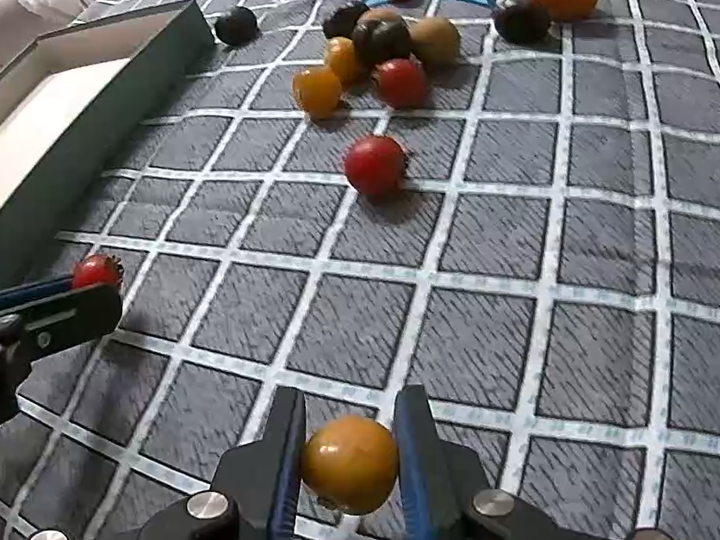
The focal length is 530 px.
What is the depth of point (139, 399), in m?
0.17
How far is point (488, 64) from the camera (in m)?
0.23
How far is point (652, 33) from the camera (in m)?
0.22
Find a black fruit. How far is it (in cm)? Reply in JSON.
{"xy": [381, 39], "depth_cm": 22.2}
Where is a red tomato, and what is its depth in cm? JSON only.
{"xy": [375, 163], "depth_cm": 18.8}
